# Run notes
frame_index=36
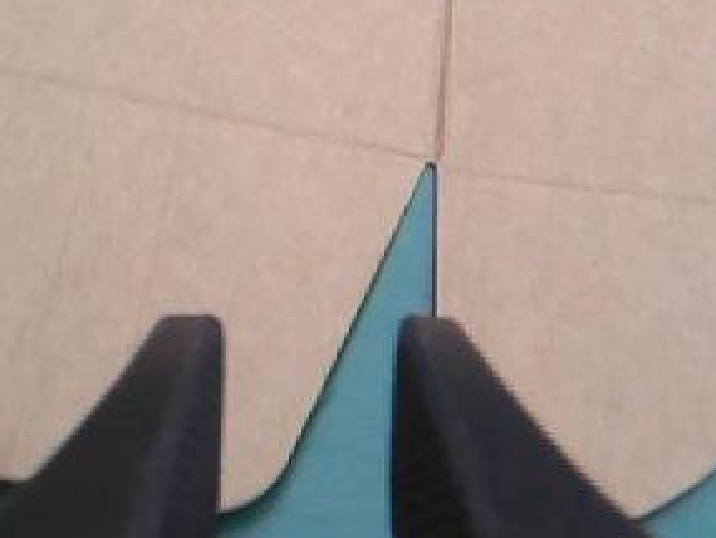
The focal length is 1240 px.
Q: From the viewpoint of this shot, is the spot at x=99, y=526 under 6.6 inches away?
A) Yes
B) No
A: A)
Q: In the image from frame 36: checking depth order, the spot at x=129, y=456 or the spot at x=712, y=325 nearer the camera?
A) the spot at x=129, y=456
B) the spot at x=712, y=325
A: A)
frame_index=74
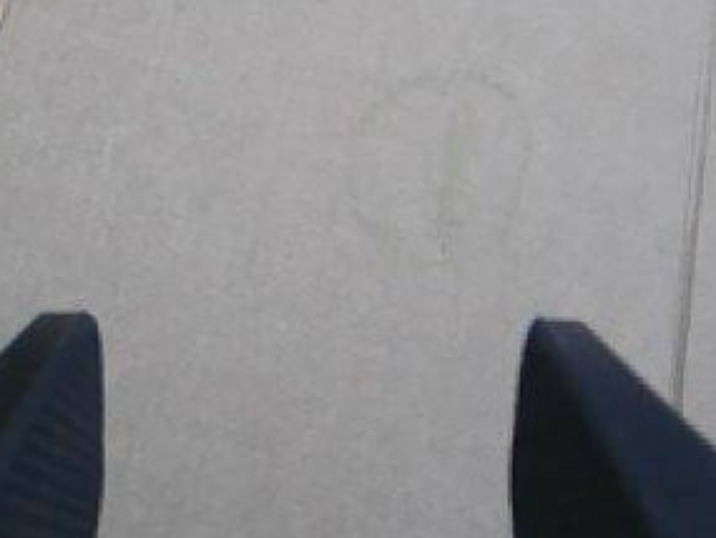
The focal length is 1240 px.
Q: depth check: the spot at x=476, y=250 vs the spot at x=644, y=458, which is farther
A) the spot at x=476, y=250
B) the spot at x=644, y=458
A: A)
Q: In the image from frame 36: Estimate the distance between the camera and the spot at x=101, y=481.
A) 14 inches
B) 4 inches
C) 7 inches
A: B)
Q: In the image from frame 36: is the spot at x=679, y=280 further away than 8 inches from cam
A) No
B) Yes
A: B)
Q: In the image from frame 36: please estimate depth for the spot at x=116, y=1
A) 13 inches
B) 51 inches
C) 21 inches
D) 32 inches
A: A)
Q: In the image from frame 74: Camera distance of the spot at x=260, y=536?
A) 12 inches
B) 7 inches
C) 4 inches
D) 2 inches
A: A)
